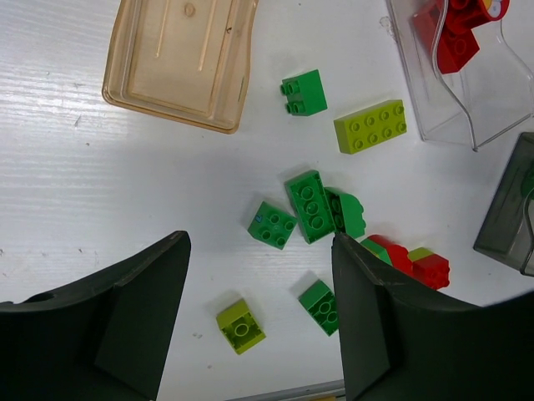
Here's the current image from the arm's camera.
How far ahead of the fingertips, in the direction they point, is the yellow-green brick at (380, 123), in cm? 16.4 cm forward.
Right or left: which way to slide the gripper toward the yellow-green brick at (380, 123)? right
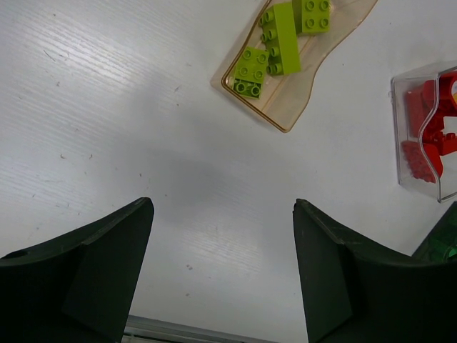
How far ahead of the fingertips, in the direction they point, is the long green lego at (276, 21), in cm? 19.4 cm forward.
Right or left: which way to slide the gripper toward the long green lego at (276, 21)? right
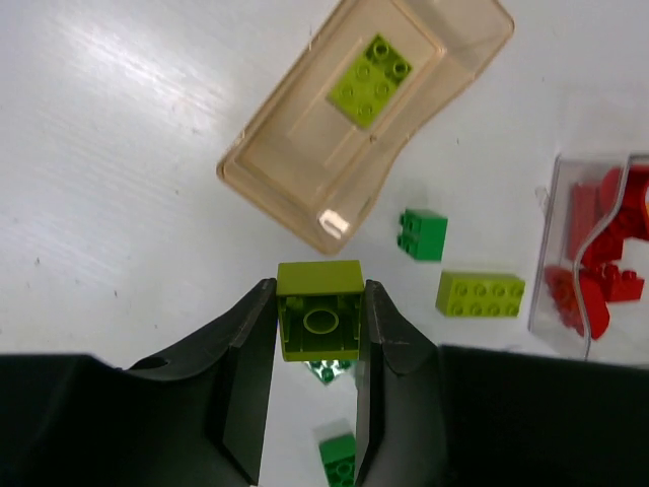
How far ahead of the fingertips, in the direction they point, is the long green lego at (363, 90), in cm? 14.4 cm forward.
Right or left: which way to slide the gripper toward the square green lego at (422, 237)? right
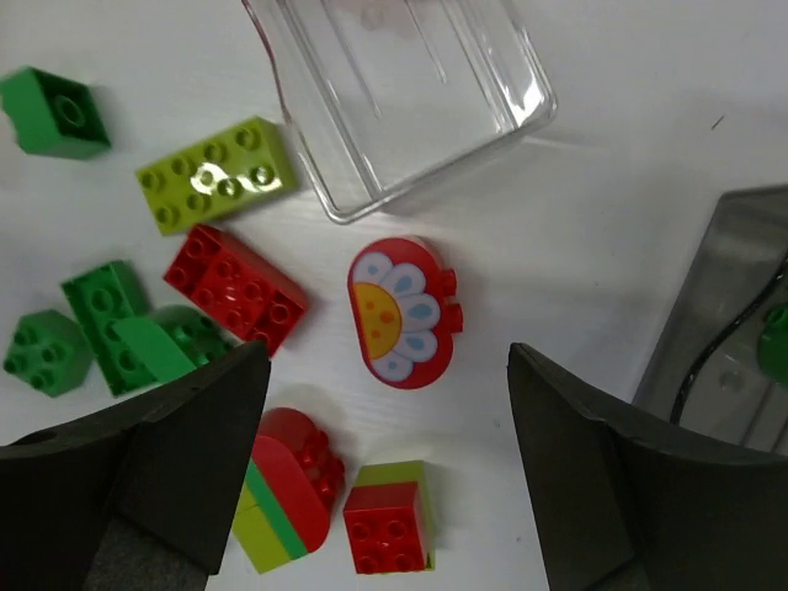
How far ahead of the fingertips, in the direction they point, is the square green brick at (51, 110), in cm? 10.8 cm forward.
Right or left: which way to slide the gripper toward the yellow-green brick at (237, 169)? left
